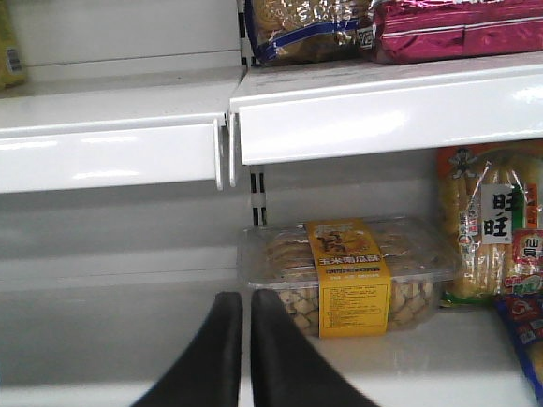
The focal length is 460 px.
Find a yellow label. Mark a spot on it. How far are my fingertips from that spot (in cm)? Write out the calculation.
Where the fingertips would meet: pixel (243, 323), depth ≈ 12.0 cm
Yellow label: pixel (354, 278), depth ≈ 47.3 cm
Ahead = object depth - fingertip depth = 47.3 - 12.0 = 35.3 cm
Right of the fingertips ≈ 11.3 cm
Down from the fingertips ≈ 4.2 cm
Distance = sqrt(ahead^2 + right^2 + down^2) = sqrt(35.3^2 + 11.3^2 + 4.2^2) = 37.3 cm
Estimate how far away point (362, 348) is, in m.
0.51
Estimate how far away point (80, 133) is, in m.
0.24
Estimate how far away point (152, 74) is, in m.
0.55
